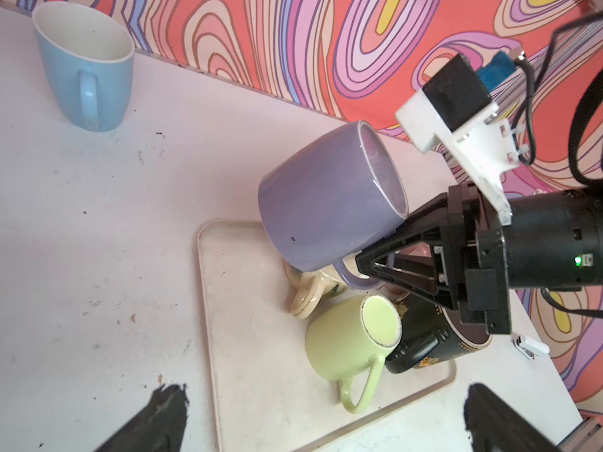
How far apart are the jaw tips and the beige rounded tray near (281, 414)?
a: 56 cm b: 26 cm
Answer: b
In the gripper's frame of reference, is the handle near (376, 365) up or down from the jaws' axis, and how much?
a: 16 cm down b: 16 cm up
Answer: a
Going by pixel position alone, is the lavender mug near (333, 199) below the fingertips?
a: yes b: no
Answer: b
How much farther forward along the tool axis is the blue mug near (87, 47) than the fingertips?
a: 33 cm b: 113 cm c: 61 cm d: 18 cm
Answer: a
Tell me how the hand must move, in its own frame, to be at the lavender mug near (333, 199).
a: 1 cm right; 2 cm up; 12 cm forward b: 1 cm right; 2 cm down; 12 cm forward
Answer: a
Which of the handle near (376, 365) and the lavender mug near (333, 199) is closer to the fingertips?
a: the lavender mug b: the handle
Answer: a
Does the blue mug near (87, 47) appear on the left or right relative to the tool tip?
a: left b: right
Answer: a
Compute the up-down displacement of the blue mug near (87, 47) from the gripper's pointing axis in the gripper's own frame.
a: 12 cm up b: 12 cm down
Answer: a
